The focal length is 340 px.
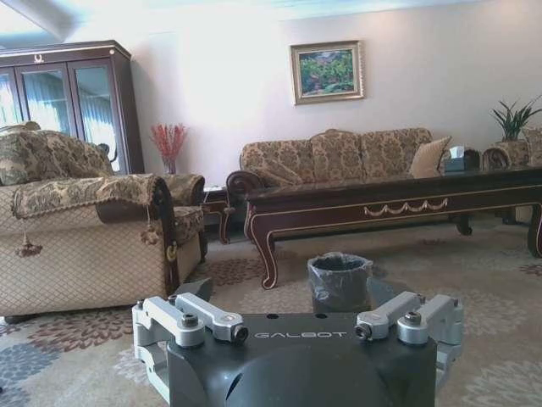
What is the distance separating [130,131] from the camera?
349.2 cm

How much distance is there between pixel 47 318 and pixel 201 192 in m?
1.20

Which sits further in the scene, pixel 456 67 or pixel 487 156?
pixel 456 67

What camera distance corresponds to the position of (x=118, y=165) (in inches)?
132.49

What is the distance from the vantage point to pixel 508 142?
8.681 feet

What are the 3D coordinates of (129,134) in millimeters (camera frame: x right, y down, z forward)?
(-1486, -775, 3460)

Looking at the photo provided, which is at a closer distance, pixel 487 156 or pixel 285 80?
pixel 487 156

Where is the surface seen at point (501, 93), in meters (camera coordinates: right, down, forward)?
(2.619, -1.318, 3.788)

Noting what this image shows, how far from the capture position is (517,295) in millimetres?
1397

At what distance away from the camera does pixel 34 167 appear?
5.158ft

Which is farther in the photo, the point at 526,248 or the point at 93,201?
the point at 526,248

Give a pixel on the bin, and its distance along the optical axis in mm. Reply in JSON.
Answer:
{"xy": [340, 281], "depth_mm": 1139}

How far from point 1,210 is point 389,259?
2.03 m

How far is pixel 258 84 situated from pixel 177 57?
3.108 ft

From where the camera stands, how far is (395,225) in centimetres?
284.5

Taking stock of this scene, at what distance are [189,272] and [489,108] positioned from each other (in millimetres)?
3807

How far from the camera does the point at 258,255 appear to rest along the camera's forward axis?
252.8 centimetres

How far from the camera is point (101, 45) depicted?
3.21 m
